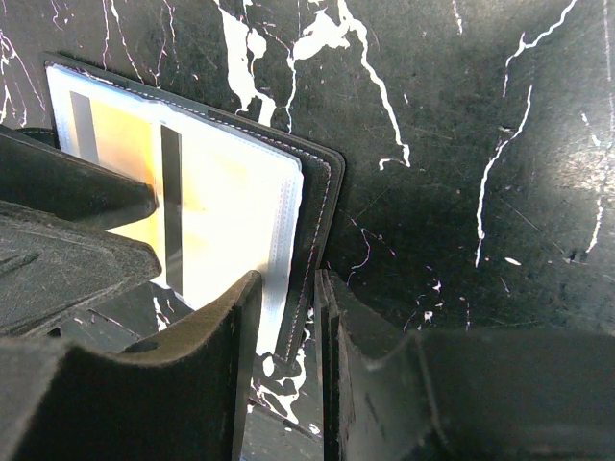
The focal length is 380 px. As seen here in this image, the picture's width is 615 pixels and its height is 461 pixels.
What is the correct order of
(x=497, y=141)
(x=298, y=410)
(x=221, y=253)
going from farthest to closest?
(x=298, y=410)
(x=221, y=253)
(x=497, y=141)

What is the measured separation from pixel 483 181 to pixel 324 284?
5.8 cm

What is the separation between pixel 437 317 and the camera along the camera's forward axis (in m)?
0.136

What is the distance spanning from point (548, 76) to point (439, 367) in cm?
9.0

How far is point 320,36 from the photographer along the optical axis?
11.4 centimetres

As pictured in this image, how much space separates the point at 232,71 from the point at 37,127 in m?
0.144

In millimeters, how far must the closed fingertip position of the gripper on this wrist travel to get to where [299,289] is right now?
8

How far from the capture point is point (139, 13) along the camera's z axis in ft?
0.469

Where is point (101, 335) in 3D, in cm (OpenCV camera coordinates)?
(-16.1, 7.9, 29.2)

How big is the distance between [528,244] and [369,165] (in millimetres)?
53

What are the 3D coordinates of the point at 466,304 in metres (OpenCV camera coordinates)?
(0.054, 0.024, 0.128)

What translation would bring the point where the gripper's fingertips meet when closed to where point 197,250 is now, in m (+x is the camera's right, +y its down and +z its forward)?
(-0.041, -0.010, 0.019)

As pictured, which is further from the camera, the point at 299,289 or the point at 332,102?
the point at 299,289

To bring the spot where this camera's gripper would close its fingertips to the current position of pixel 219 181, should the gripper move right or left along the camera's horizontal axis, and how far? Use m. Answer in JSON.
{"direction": "left", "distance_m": 0.026}

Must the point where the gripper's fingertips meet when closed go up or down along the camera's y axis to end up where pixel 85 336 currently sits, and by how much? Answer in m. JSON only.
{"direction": "down", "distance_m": 0.068}

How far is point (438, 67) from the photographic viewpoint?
102mm

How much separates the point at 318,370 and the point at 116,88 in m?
0.151

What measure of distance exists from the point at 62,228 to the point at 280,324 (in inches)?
3.54

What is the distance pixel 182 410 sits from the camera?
2.15 inches

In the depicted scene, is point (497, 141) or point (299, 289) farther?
point (299, 289)

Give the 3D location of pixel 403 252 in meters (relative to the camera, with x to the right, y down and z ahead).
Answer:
(0.033, 0.006, 0.131)

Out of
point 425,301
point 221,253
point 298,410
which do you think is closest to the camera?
point 425,301

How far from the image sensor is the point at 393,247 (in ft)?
0.434

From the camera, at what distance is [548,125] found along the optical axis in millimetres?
96

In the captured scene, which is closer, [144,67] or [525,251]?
[525,251]

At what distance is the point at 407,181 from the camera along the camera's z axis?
0.394 ft

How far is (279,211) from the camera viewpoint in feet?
0.451
